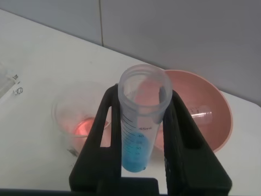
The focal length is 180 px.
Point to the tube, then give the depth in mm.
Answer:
(140, 135), 120 mm

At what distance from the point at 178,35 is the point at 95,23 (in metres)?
0.183

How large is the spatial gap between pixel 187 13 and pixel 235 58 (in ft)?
0.388

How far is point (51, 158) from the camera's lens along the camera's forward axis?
280 mm

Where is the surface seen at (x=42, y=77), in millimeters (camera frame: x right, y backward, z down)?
(-187, -369, -44)

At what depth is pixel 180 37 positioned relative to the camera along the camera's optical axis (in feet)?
1.090

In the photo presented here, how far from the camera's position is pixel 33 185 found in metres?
0.257

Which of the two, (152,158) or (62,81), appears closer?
(152,158)

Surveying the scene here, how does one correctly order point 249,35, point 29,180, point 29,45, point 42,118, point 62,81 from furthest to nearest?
1. point 29,45
2. point 62,81
3. point 42,118
4. point 249,35
5. point 29,180

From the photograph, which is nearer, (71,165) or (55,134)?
(71,165)

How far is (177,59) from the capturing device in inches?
14.70

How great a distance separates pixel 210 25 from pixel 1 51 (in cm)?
44.6

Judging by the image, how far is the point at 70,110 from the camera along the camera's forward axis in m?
0.330

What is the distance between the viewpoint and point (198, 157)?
0.074m

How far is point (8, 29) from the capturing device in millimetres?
445

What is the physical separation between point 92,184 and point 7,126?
1.034ft

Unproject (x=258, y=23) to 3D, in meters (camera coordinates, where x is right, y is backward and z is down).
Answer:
(0.188, -0.264, -0.109)

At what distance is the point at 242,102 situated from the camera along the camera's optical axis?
37.2cm
